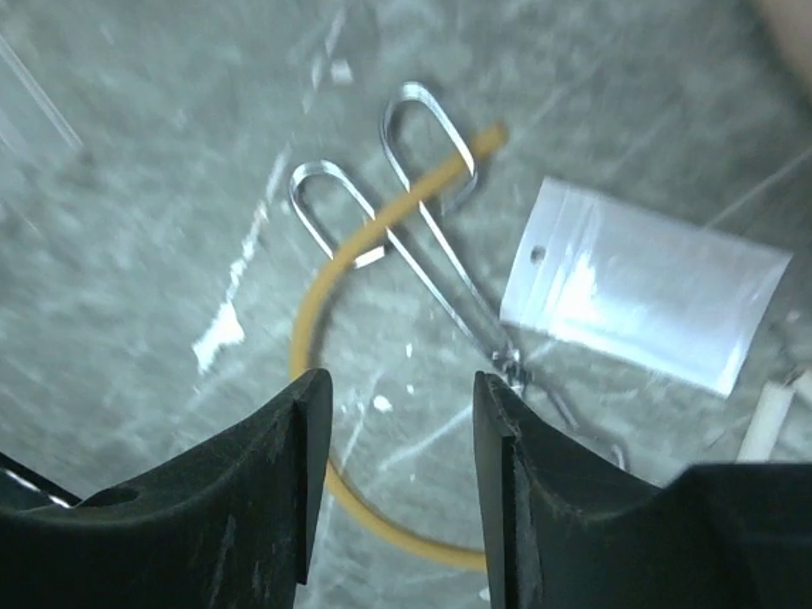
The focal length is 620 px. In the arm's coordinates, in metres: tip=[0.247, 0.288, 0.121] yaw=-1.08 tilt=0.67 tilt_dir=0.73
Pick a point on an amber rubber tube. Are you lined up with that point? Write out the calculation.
Amber rubber tube: pixel (462, 558)
Spot straight below the gripper: (465, 293)
Error right in the picture ~ 0.001 m
Error up in the picture ~ -0.126 m
Picture right, in the arm's axes = (cos(yaw), sin(yaw)) = (cos(-1.08), sin(-1.08)) = (0.471, -0.882)
Picture up, in the arm's axes = (-sin(yaw), cos(yaw)) = (0.882, 0.471)
Move = error right * picture right + error up * picture up = 0.001 * (0.471, -0.882) + (-0.126) * (0.882, 0.471) = (-0.111, -0.060) m
New position = tip + move = (0.247, 0.288) + (-0.111, -0.060) = (0.136, 0.228) m
Length of the move = sqrt((-0.111)**2 + (-0.060)**2) = 0.126 m
Lined up (within 0.02 m)? 0.126 >= 0.02, so no
